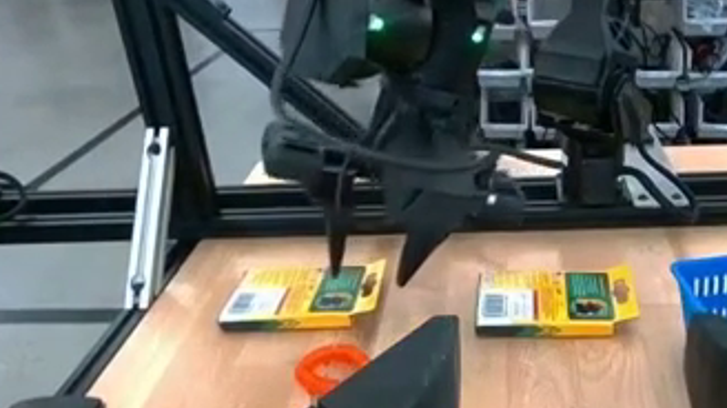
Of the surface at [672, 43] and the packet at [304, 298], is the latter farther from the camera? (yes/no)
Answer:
no
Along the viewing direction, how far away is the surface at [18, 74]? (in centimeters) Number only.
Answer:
410.5
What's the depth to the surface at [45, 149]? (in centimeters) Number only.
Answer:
313.2
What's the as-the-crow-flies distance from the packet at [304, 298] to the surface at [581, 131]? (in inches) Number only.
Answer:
10.7
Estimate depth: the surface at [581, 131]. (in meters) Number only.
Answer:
0.602
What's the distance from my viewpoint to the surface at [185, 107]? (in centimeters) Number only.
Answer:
63.8
